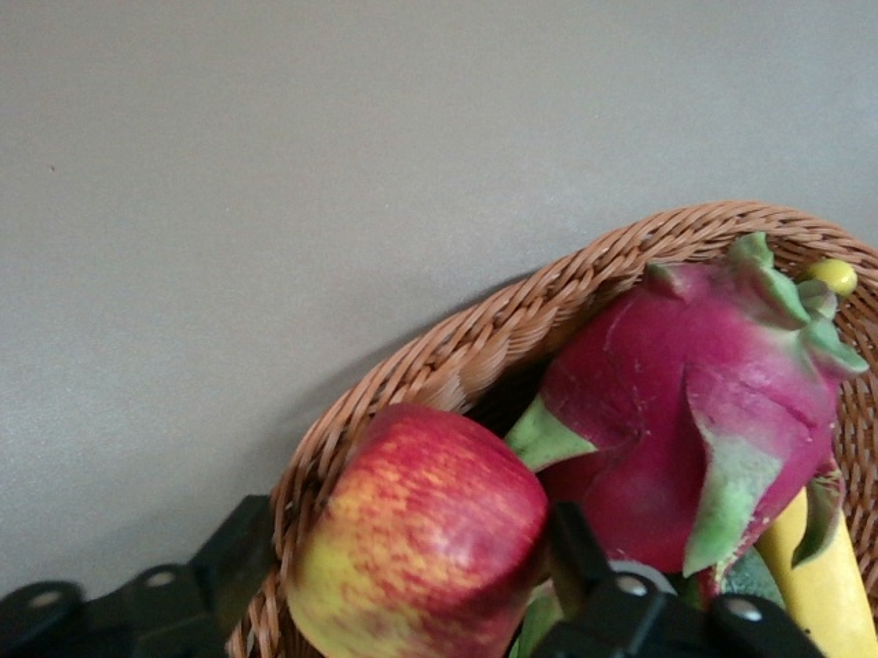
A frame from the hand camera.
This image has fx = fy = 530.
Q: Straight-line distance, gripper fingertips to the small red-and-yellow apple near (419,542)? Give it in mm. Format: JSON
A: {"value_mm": 48}
